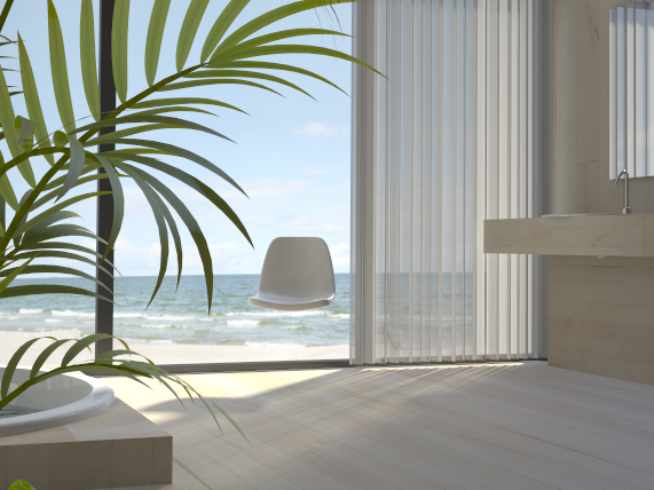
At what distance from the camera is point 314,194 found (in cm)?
1558

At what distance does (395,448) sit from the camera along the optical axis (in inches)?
127

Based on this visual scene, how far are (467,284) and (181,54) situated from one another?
4.54m

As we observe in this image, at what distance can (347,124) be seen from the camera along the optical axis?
616 inches

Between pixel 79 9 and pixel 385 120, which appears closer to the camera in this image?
pixel 385 120

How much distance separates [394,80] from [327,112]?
10.4 meters

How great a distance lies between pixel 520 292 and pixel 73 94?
1064cm

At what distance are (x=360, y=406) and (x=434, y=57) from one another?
2168mm

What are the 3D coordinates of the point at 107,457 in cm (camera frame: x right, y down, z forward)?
(-57, 55, 261)

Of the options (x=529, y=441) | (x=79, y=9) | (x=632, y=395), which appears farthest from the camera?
(x=79, y=9)

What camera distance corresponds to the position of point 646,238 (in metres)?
4.28

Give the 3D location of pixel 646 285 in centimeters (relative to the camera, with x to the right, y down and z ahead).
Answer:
(148, 19, 486)

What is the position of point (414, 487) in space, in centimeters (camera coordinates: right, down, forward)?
(23, 64, 271)

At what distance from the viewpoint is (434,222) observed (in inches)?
212

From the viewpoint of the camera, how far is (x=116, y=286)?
1497 centimetres

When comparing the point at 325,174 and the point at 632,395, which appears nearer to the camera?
the point at 632,395

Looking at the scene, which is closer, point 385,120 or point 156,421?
point 156,421

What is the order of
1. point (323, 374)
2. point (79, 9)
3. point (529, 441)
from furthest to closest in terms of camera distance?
point (79, 9), point (323, 374), point (529, 441)

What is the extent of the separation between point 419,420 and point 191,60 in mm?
12245

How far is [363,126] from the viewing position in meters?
5.18

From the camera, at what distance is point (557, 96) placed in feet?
18.7

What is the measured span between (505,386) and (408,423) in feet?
3.74

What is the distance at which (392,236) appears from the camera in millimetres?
5294
